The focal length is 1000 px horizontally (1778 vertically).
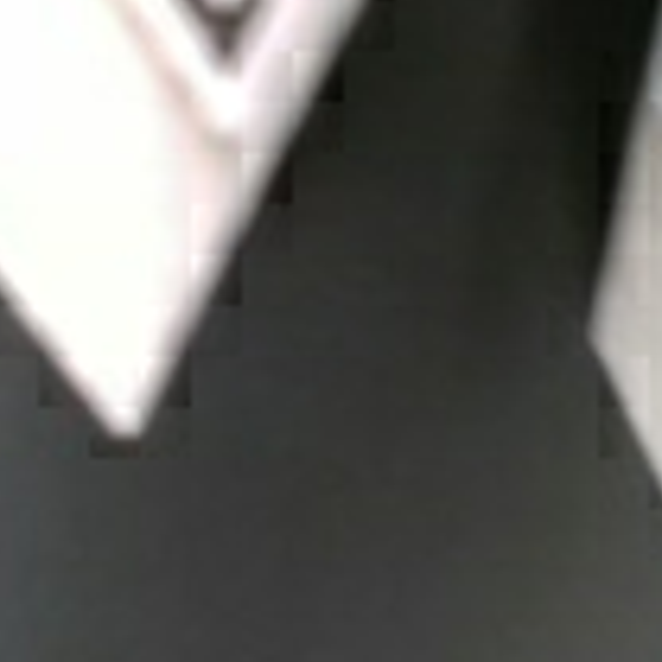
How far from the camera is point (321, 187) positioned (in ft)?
0.41

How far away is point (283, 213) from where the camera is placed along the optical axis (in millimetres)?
126

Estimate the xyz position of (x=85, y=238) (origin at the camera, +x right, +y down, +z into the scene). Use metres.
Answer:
(-0.023, -0.005, 0.094)

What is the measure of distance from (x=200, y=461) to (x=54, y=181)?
42mm

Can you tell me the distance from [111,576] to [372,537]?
35mm

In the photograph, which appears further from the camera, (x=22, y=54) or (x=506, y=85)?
(x=506, y=85)

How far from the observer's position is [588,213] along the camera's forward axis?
127mm

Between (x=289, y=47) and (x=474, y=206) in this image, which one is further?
(x=474, y=206)

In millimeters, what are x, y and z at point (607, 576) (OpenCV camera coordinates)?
(38, 19, 136)

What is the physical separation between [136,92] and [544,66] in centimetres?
5.4

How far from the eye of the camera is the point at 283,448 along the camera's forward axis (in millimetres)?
131

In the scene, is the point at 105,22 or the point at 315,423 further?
the point at 315,423

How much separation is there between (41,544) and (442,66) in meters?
0.06

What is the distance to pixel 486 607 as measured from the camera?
13.6 centimetres

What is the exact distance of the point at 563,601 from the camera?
13.7 cm

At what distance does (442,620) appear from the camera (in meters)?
0.14

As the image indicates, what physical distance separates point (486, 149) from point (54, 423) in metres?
0.06

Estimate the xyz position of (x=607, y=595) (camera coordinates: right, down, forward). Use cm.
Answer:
(3.8, 2.0, 13.7)

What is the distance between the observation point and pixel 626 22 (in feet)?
0.40

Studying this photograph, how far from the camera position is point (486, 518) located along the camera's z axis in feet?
0.44
